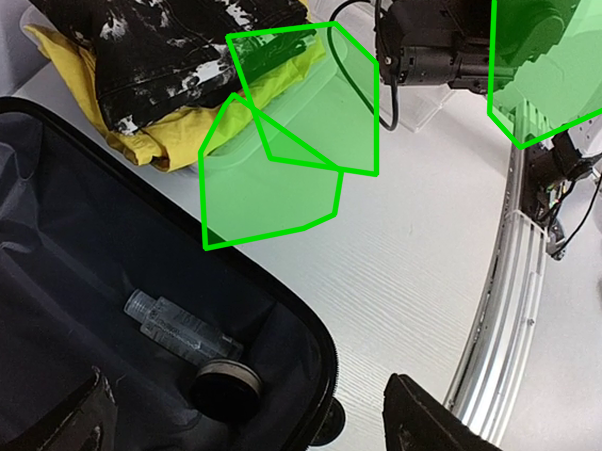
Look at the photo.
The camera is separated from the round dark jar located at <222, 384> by twenty-eight centimetres.
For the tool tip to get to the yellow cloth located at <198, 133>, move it four centimetres left, two centimetres up and twenty-four centimetres forward.
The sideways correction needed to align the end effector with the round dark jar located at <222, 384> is two centimetres left.
